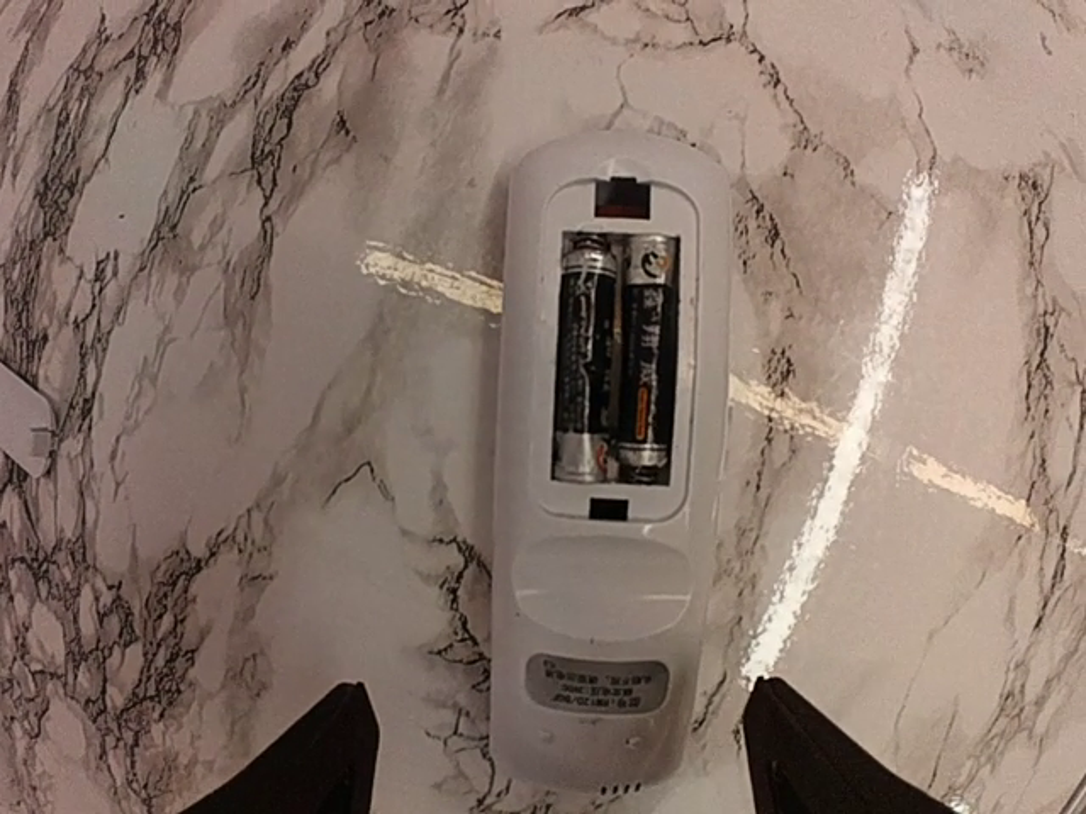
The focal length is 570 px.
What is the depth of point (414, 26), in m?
0.120
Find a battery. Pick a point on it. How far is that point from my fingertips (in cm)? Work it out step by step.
Where the fingertips would meet: pixel (559, 716), depth ≈ 9.3 cm
Battery: pixel (589, 263), depth ≈ 10.0 cm
Forward = object depth - fingertip depth = 10.0 - 9.3 = 0.7 cm
Right of the fingertips ≈ 0.5 cm
Down from the fingertips ≈ -8.1 cm
Straight-line distance = √(forward² + right² + down²) = √(0.7² + 0.5² + (-8.1)²) = 8.1 cm
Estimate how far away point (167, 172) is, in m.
0.127
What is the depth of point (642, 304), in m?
0.099
